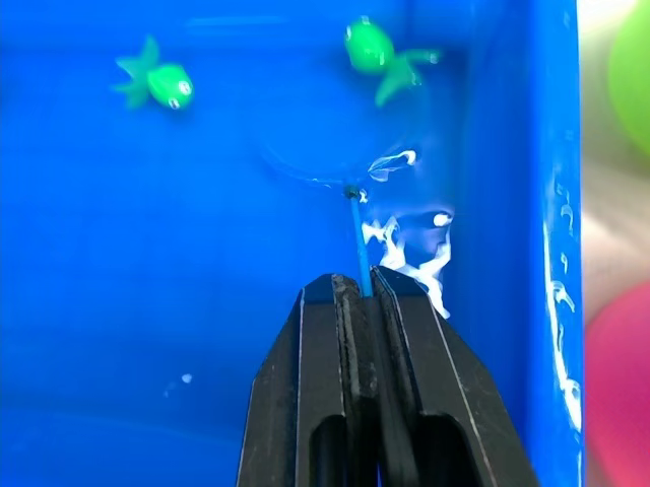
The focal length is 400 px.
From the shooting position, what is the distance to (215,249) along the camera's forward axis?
15.6 centimetres

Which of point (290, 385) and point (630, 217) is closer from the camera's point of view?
point (290, 385)

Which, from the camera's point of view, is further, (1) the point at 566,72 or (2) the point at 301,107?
(2) the point at 301,107

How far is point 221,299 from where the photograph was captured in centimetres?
15.1

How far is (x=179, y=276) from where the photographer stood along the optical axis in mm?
156

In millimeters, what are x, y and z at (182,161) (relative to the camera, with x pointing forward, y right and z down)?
(165, -59, -33)

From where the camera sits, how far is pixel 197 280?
0.15 m

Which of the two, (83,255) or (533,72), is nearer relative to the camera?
(533,72)

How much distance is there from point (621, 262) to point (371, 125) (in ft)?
0.37

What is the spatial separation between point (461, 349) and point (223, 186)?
12.1 cm

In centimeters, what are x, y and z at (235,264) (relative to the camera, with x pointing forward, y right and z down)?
(15.3, -3.4, 0.9)

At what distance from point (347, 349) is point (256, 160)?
0.11 metres

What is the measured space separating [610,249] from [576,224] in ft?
0.32

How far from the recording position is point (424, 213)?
144 mm

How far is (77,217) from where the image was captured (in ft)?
0.55

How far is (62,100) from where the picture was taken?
0.18 metres

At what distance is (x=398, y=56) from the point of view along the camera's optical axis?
0.512 feet
